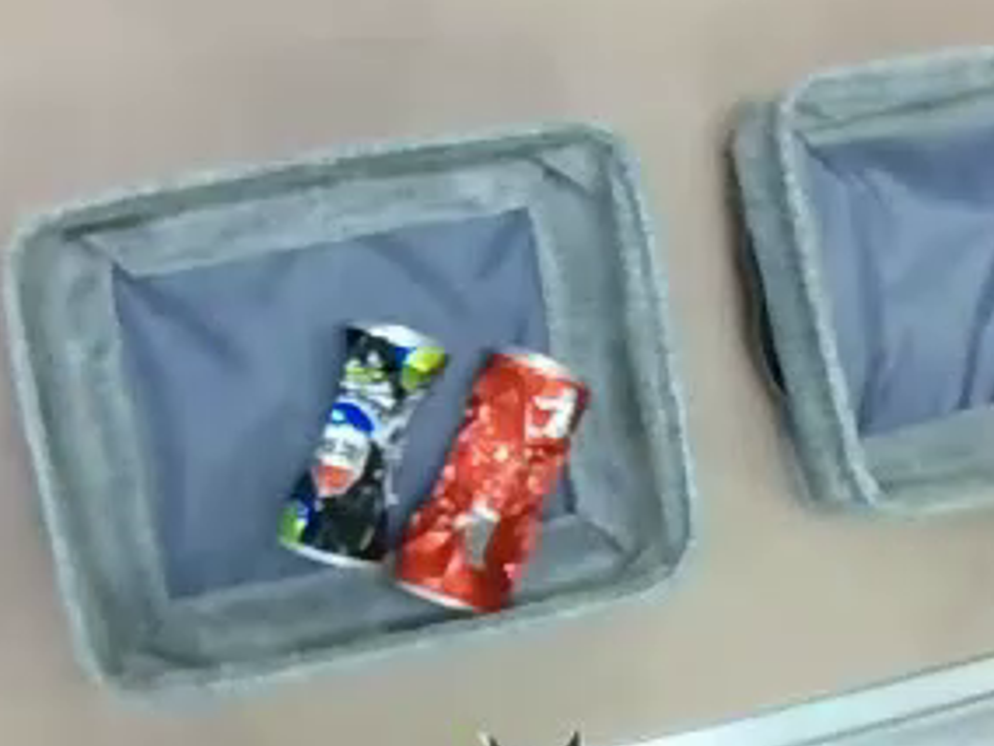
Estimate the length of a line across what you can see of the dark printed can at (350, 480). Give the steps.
Physical size ~ 11.1 cm
Opposite edges: (325, 562), (398, 328)
Size in pixels = sqrt((398 - 325)**2 + (562 - 328)**2) = 245 px
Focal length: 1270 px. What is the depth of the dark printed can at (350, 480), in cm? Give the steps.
Depth = focal length * physical size / size in pixels = 1270 * 11.1 / 245 = 57.5 cm
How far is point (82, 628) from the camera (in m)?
0.531
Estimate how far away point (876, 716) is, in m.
0.838
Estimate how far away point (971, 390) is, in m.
0.666
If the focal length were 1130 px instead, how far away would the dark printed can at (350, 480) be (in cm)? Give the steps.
Depth = focal length * physical size / size in pixels = 1130 * 11.1 / 245 = 51.2 cm
